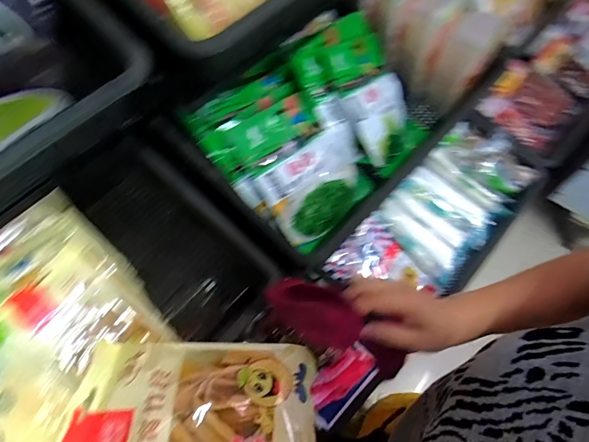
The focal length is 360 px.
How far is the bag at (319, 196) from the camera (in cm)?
60.4
